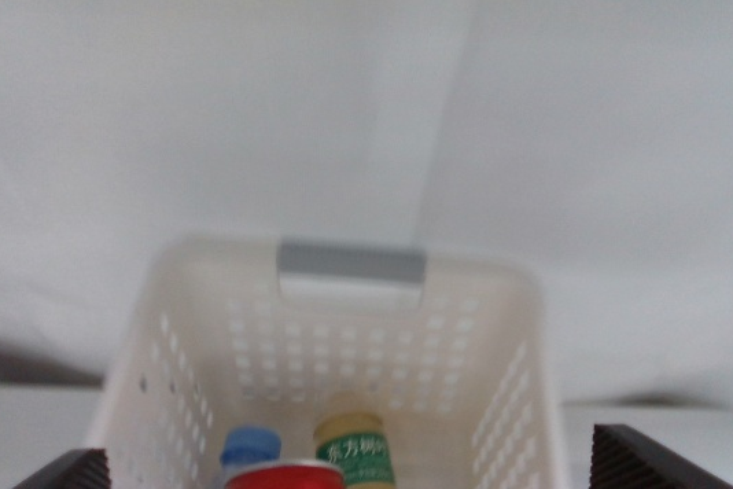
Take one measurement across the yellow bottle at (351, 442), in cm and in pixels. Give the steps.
Real size ≈ 4.0 cm
Opposite edges: (317, 449), (385, 436)
Size in the image = sqrt((385 - 317)^2 + (449 - 436)^2) = 69 px
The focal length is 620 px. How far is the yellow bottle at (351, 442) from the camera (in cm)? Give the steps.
Depth = focal length * real size / size in the image = 620 * 4.0 / 69 = 35.9 cm
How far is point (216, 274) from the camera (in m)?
0.279
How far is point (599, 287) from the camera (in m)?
0.323
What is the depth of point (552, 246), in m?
0.296
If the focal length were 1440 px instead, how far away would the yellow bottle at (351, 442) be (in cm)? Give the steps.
Depth = focal length * real size / size in the image = 1440 * 4.0 / 69 = 83.5 cm
